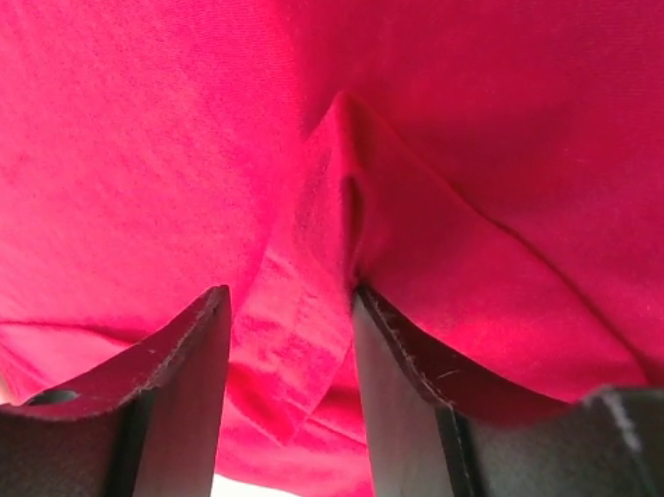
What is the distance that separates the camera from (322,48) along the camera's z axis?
0.424 feet

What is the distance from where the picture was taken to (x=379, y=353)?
0.370 ft

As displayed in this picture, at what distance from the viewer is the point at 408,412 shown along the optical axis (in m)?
0.084

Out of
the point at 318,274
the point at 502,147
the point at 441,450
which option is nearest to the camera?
the point at 441,450

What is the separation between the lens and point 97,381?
8.1cm

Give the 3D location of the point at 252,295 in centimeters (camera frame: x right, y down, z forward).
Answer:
(-3.1, 1.7, 19.6)

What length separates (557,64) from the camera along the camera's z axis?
0.108m

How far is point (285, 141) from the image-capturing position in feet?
0.505

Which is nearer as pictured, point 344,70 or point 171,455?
point 171,455

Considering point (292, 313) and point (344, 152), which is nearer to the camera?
point (344, 152)

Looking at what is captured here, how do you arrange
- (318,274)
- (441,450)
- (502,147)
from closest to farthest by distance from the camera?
(441,450) < (502,147) < (318,274)

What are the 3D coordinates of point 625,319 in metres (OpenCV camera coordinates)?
(0.069, 0.017, 0.130)

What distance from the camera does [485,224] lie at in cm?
13.3

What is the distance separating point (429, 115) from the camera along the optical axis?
0.127 m

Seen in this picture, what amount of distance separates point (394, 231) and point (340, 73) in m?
0.043

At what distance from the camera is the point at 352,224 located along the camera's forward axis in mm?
147

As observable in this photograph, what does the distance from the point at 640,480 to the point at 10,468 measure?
46 mm

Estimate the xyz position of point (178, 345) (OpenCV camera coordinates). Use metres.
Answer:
(-0.031, 0.019, 0.102)

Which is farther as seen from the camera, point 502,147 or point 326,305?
point 326,305

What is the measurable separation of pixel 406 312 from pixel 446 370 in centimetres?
6.9

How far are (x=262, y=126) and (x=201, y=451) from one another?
0.092 meters

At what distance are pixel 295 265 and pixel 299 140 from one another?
42mm

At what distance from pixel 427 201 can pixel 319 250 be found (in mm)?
38
